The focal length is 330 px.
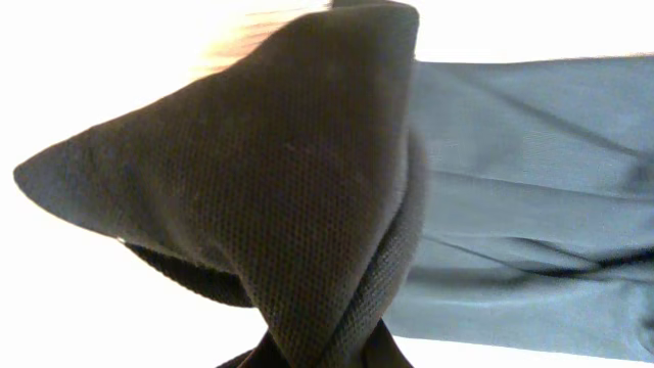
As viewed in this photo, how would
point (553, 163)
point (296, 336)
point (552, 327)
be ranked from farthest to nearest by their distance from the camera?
point (552, 327) → point (553, 163) → point (296, 336)

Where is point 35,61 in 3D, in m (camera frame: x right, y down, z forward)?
(-0.163, -0.069, 0.183)

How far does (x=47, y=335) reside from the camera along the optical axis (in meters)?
0.27

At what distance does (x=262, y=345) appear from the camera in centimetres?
6.1

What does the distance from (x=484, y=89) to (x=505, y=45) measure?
0.02 m

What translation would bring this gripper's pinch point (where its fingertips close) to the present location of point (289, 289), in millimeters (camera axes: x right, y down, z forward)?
(-7, -12, -27)

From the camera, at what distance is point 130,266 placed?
9.50 inches

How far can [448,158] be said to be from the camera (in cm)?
19.7

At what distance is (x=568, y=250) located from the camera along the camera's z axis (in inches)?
8.49

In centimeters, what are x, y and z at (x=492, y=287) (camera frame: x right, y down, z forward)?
(11.4, 7.1, 22.8)

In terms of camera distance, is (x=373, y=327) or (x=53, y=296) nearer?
(x=373, y=327)

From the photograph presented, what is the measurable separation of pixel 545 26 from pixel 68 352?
41.6 cm

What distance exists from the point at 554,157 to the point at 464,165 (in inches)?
2.05

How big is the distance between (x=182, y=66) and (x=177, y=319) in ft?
0.63

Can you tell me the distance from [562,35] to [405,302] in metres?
0.19

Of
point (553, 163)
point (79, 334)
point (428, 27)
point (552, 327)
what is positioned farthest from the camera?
point (79, 334)

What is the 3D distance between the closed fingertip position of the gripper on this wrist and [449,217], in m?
0.14

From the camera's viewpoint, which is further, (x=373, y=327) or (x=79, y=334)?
(x=79, y=334)

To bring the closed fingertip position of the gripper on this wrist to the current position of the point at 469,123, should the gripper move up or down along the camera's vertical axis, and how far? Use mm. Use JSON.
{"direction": "up", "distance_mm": 69}

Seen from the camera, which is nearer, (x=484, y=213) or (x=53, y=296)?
(x=484, y=213)

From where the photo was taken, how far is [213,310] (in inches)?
10.04

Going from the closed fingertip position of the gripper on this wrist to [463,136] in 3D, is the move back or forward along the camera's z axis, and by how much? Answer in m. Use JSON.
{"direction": "forward", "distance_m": 0.096}

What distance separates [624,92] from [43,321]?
434 millimetres

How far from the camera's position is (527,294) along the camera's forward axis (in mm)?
226

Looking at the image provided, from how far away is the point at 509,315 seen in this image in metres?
0.24

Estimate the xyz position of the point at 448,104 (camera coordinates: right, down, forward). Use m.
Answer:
(0.067, -0.045, 0.184)

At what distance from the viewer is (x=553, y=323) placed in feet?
0.78
